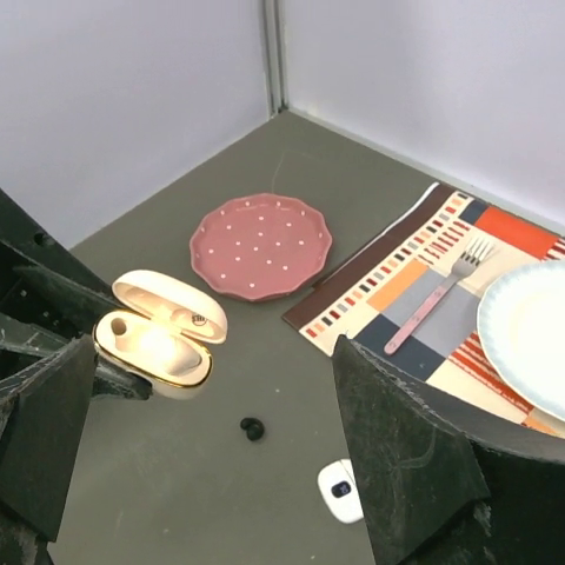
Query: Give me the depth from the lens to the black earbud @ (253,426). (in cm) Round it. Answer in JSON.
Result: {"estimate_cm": 49}
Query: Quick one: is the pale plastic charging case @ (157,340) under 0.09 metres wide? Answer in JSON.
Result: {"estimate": true}
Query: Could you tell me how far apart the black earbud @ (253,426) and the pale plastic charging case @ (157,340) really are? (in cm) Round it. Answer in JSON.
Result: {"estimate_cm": 32}
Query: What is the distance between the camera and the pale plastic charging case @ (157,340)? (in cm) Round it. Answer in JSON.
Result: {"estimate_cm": 20}
